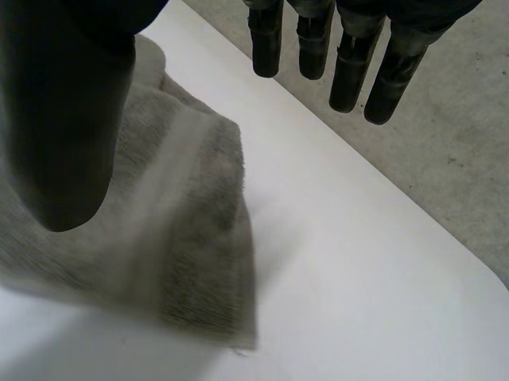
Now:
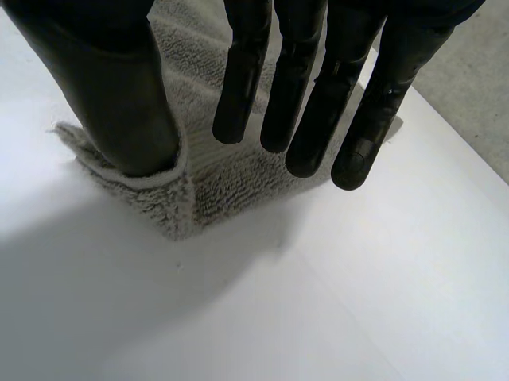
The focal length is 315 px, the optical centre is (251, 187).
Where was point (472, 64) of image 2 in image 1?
[397, 127]
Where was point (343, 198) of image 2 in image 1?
[282, 261]
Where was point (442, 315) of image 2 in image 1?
[378, 361]
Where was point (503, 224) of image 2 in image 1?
[439, 266]
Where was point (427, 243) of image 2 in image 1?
[363, 294]
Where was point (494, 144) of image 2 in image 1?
[426, 192]
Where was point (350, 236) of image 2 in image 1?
[287, 296]
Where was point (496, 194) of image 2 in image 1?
[432, 238]
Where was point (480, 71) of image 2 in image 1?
[404, 132]
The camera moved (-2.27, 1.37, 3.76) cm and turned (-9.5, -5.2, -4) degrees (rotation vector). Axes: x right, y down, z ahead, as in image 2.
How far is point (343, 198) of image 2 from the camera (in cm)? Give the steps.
Same point in image 1: (282, 261)
Lens distortion: small
Without the rotation = (282, 261) rotated by (9.5, 5.2, 4) degrees = (307, 211)
Parallax in x = 307 - 343 = -36 px
Pixels from centre = 307 - 251 = 56 px
Depth = (focal length * move right - pixels from centre * move ahead) / parallax = (315 * (-2.27) - 56 * 3.76) / (-36) = (-715.05 - 210.56) / (-36) = -925.61 / (-36) = 25.7 cm
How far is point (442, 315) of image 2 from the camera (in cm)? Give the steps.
Same point in image 1: (378, 361)
Lens distortion: small
Without the rotation = (378, 361) rotated by (9.5, 5.2, 4) degrees = (391, 312)
Parallax in x = 391 - 442 = -51 px
Pixels from centre = 391 - 251 = 140 px
Depth = (focal length * move right - pixels from centre * move ahead) / parallax = (315 * (-2.27) - 140 * 3.76) / (-51) = (-715.05 - 526.4) / (-51) = -1241.45 / (-51) = 24.3 cm
